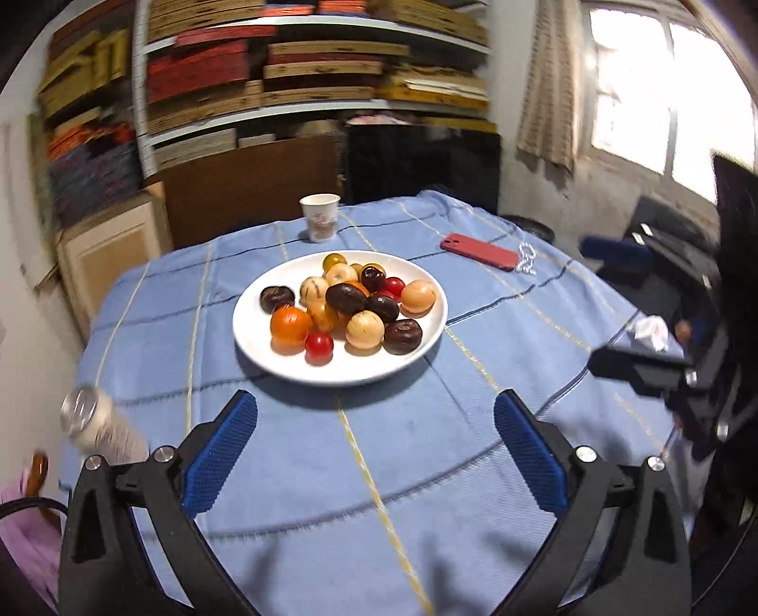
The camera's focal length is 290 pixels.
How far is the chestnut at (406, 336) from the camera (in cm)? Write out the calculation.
Actual size ~ 4.0 cm
Edges: (384, 336), (421, 336)
Size in pixels = 421 - 384 = 37 px
Distance from the camera = focal length * actual size / size in pixels = 290 * 4.0 / 37 = 31.4 cm
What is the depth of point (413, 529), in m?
0.178
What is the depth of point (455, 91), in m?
1.236
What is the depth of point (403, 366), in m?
0.264
